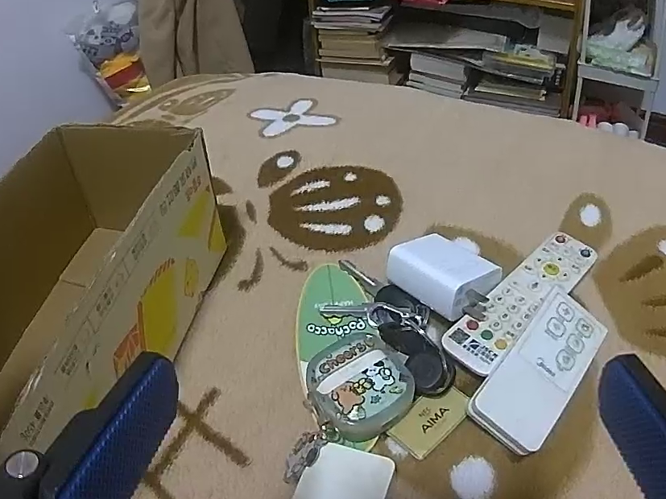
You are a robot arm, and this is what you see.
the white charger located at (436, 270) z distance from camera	32 cm.
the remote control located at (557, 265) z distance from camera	35 cm.
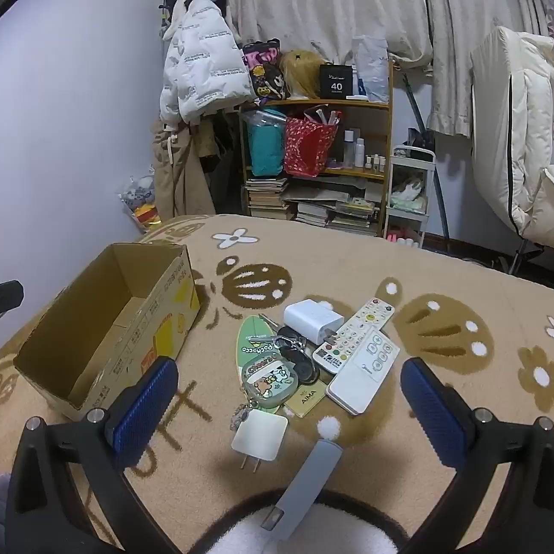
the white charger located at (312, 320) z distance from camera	32 cm.
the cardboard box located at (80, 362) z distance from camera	27 cm.
